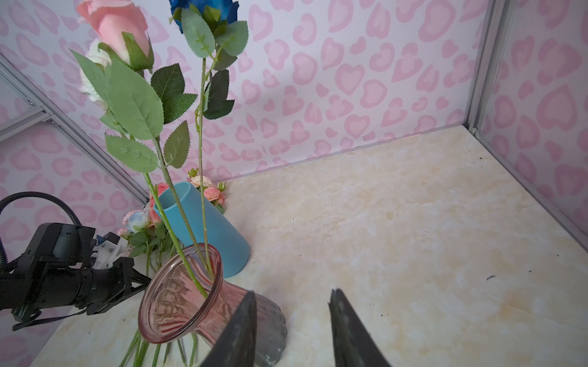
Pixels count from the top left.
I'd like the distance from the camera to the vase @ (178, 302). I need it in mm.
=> approx. 243 mm
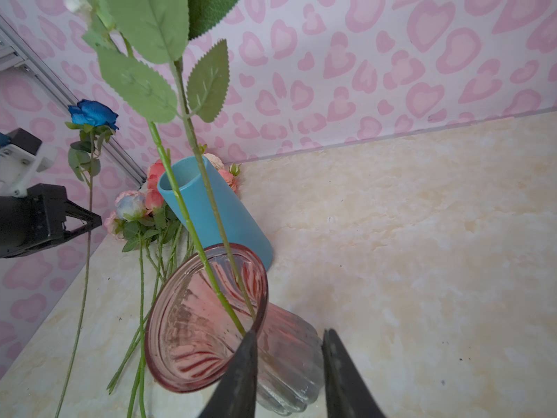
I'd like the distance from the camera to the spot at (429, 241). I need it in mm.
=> approx. 358 mm
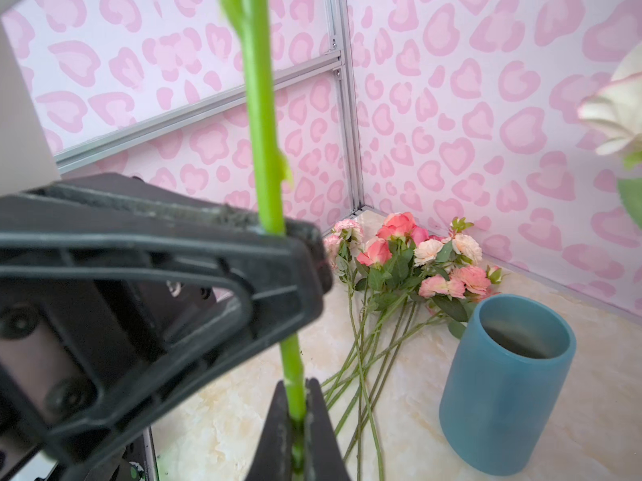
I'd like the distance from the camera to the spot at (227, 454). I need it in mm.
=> approx. 400 mm
